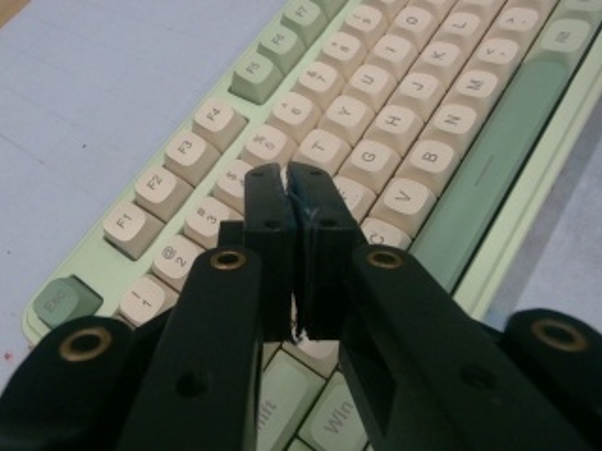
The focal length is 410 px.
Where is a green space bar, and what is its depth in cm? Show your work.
Position in the image: (454, 230)
Edge pixels: (467, 155), (513, 181)
Apparent size = sqrt((513 - 467)^2 + (181 - 155)^2) = 53 px
True size ≈ 1.7 cm
Distance from the camera = focal length * true size / apparent size = 410 * 1.7 / 53 = 13.2 cm
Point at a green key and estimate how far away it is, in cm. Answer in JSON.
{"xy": [66, 301], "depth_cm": 14.6}
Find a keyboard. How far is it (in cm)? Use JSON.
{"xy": [426, 96], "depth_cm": 15.8}
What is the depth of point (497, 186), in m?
0.137
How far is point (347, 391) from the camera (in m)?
0.119
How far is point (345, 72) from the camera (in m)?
0.173
